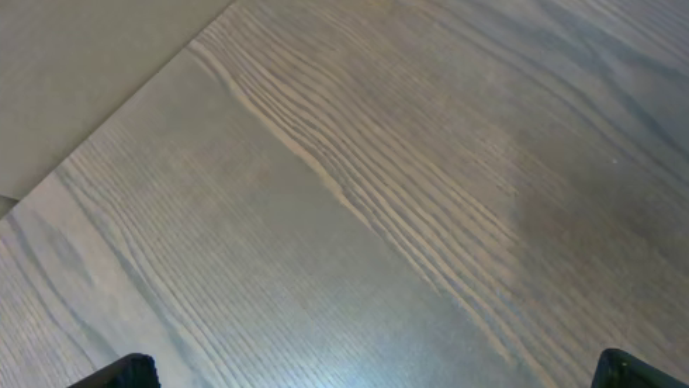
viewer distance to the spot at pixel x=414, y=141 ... 41.9 cm
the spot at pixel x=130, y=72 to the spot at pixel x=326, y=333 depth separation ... 11.0 cm
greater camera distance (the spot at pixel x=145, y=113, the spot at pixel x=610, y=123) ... the spot at pixel x=145, y=113
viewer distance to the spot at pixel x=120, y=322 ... 42.7 cm
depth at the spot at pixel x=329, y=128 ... 44.3 cm
